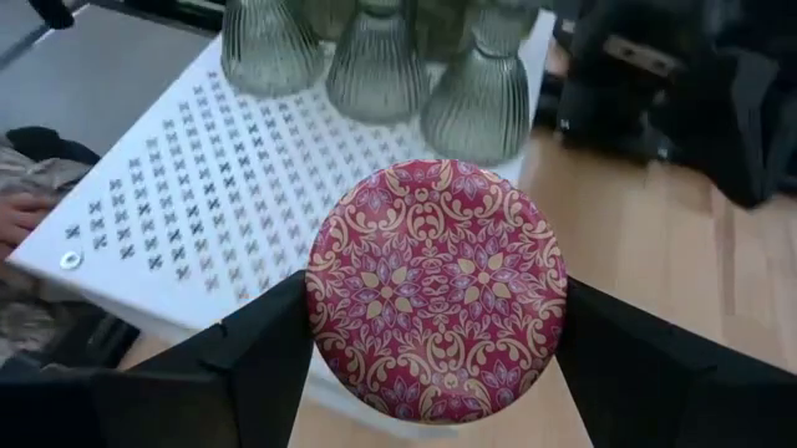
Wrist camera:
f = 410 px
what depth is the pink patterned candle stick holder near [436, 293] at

The pink patterned candle stick holder sits 0.093 m from the camera.

